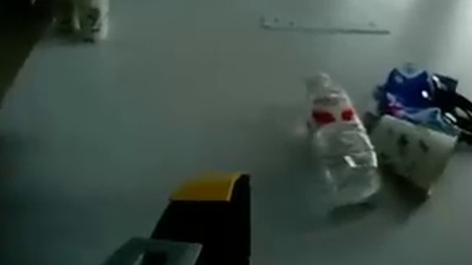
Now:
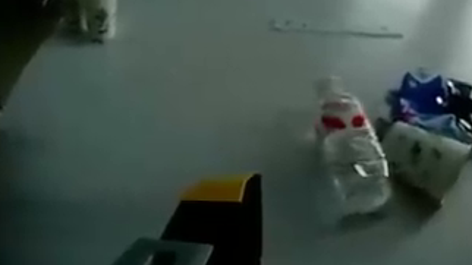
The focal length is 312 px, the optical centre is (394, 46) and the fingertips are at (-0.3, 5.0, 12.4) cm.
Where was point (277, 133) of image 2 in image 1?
[265, 129]
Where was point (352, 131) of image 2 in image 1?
[342, 124]
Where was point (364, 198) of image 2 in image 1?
[354, 189]
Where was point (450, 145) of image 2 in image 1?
[437, 138]
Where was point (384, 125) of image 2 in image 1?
[372, 119]
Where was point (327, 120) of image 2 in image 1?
[318, 115]
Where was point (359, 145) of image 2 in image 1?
[348, 139]
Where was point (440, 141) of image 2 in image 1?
[427, 134]
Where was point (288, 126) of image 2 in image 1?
[275, 122]
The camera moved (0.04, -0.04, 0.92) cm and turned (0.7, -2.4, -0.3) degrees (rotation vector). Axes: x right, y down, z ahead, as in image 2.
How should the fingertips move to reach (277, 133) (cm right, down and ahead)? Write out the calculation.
Same point in image 1: (265, 129)
Lens distortion: too large to triangulate
Depth ~ 32.1 cm
Right of the camera ~ -13.0 cm
Down from the camera ~ 9.8 cm
Offset = (right, down, depth) - fingertips = (-13.0, 9.8, 32.1) - (-0.3, 5.0, 12.4) = (-12.7, 4.8, 19.7) cm
Is that point where the fingertips would close? no
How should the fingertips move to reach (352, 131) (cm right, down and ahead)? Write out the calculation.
Same point in image 1: (342, 124)
Lens distortion: small
With the camera's turn undone = (342, 124) rotated by (-0.7, 2.4, 0.3) degrees = (355, 127)
Shift in y = 127 - 131 = -4 px, too small to triangulate
Depth ~ 28.5 cm
Right of the camera ~ -4.0 cm
Down from the camera ~ 8.0 cm
Offset = (right, down, depth) - fingertips = (-4.0, 8.0, 28.5) - (-0.3, 5.0, 12.4) = (-3.7, 3.0, 16.1) cm
Is that point where the fingertips would close? no
